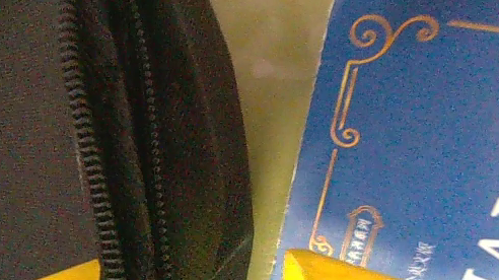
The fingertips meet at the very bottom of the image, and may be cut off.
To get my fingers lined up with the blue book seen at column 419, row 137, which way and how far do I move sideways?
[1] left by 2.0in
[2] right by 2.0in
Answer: 2
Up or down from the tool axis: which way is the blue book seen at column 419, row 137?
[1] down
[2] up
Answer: 2
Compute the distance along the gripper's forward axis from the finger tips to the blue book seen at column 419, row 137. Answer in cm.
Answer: 1.3cm.
